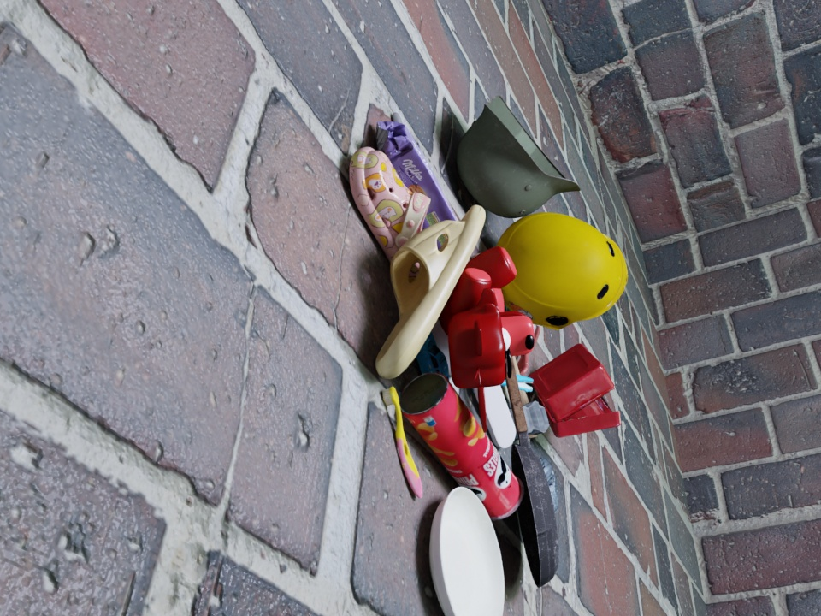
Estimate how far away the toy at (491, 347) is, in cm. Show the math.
Opposite edges: (501, 247), (484, 426)
True size parallel to the image plane ≈ 22.5 cm
Apparent size = sqrt((501 - 484)^2 + (426 - 247)^2) = 180 px
Focal length ≈ 780 px
Distance = focal length * true size / apparent size = 780 * 22.5 / 180 = 97.5 cm
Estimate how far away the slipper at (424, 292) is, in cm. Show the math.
Opposite edges: (475, 205), (382, 378)
True size parallel to the image plane ≈ 23.9 cm
Apparent size = sqrt((475 - 382)^2 + (378 - 205)^2) = 196 px
Distance = focal length * true size / apparent size = 780 * 23.9 / 196 = 95.1 cm
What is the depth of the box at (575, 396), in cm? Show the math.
Opposite edges: (572, 346), (608, 428)
True size parallel to the image plane ≈ 16.2 cm
Apparent size = sqrt((608 - 572)^2 + (428 - 346)^2) = 90 px
Distance = focal length * true size / apparent size = 780 * 16.2 / 90 = 140.4 cm
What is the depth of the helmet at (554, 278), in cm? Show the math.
Opposite edges: (503, 288), (625, 288)
True size parallel to the image plane ≈ 21.5 cm
Apparent size = 625 - 503 = 122 px
Distance = focal length * true size / apparent size = 780 * 21.5 / 122 = 137.5 cm
